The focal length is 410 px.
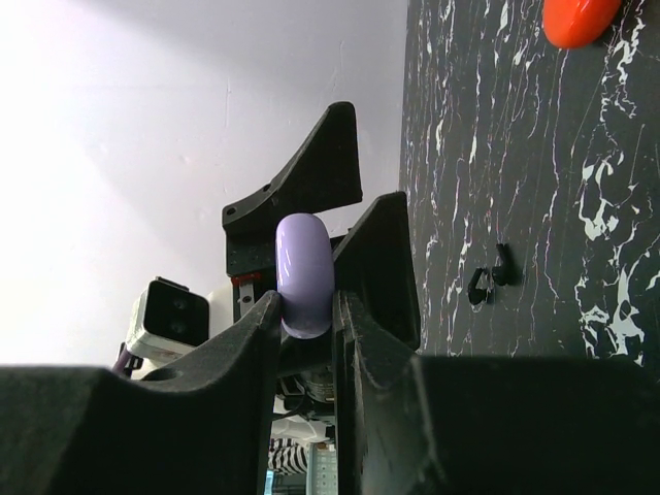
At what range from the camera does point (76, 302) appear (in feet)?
2.847

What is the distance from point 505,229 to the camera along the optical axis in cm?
31.0

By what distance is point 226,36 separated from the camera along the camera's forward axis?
2.348ft

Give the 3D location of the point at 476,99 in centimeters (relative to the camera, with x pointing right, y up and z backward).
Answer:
(13.4, 13.9, -37.0)

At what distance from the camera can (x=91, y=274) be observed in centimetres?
84.8

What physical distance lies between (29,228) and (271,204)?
79.1 centimetres

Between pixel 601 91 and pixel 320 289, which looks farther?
pixel 601 91

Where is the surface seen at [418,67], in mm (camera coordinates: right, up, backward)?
(132, 278, -610)

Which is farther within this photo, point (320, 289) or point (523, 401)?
point (320, 289)

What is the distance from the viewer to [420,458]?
0.042 m

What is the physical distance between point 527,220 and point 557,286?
56mm

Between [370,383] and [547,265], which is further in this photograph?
[547,265]

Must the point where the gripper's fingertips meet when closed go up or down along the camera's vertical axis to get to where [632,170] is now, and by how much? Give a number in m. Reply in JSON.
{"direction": "up", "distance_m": 0.053}

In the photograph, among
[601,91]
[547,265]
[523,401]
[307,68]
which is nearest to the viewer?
[523,401]

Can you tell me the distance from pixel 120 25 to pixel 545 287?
0.799 m

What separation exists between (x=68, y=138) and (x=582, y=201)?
0.859m

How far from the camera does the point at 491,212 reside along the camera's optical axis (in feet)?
1.105

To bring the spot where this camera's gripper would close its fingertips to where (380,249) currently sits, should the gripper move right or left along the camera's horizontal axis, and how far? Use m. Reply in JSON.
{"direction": "right", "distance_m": 0.030}

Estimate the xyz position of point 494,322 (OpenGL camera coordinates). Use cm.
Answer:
(13.4, -5.8, -33.1)

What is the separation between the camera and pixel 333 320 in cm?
13.0

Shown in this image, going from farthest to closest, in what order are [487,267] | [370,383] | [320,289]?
[487,267] > [320,289] > [370,383]

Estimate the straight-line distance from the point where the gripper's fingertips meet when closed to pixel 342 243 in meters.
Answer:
0.039

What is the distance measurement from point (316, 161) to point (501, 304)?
185 millimetres

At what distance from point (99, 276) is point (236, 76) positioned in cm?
50.2

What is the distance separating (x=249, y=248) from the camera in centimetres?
27.6

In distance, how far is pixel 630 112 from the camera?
7.17 inches

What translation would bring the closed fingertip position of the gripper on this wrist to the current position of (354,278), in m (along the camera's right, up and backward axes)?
(0.019, 0.004, -0.039)
